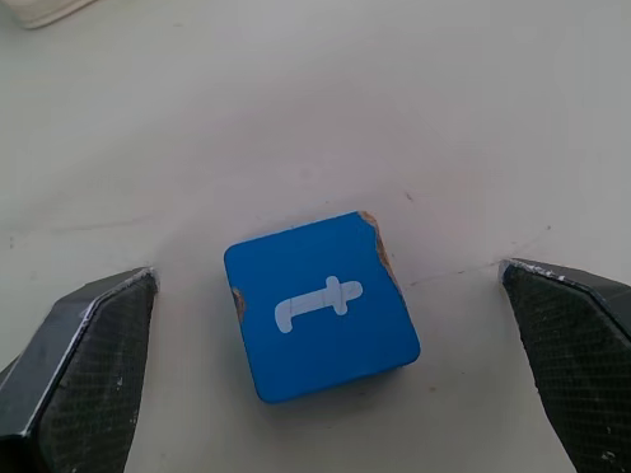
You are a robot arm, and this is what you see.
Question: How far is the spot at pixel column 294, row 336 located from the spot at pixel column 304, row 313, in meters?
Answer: It's about 0.005 meters.

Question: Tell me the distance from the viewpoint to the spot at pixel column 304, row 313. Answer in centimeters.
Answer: It's roughly 9.3 centimeters from the lens.

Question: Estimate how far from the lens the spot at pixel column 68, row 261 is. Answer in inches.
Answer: Estimated at 4.2 inches.

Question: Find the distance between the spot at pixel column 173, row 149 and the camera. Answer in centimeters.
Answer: Close to 11.5 centimeters.

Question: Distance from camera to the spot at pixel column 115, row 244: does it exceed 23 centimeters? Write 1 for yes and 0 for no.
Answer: 0

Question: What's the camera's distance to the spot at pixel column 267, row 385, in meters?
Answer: The camera is 0.088 meters from the spot at pixel column 267, row 385.

